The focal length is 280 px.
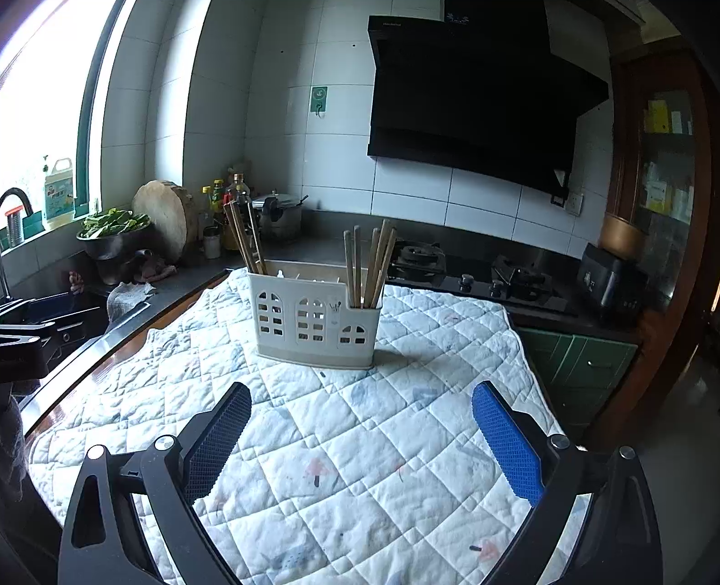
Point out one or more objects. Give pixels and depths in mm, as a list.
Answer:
- quilted cloth (360, 475): 255 mm

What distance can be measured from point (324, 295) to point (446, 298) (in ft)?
1.34

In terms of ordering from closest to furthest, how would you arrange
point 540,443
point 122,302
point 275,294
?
point 540,443, point 275,294, point 122,302

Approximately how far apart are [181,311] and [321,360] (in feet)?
1.20

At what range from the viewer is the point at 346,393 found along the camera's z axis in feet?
1.21

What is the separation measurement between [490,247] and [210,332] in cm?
112.1

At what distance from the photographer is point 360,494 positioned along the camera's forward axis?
0.23m

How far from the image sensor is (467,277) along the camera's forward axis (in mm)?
834

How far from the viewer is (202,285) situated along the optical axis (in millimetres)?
694

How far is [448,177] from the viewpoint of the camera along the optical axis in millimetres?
1079

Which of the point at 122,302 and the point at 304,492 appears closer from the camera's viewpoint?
the point at 304,492

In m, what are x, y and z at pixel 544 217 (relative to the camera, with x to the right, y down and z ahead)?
(0.840, -0.354, 1.048)

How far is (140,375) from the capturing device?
0.33 m

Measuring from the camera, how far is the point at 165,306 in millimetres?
567

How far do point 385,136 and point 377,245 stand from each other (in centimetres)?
89.9

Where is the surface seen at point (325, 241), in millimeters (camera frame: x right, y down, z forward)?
(-147, -219, 1173)

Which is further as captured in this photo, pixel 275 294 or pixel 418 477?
pixel 275 294

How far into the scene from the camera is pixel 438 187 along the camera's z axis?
1107 millimetres
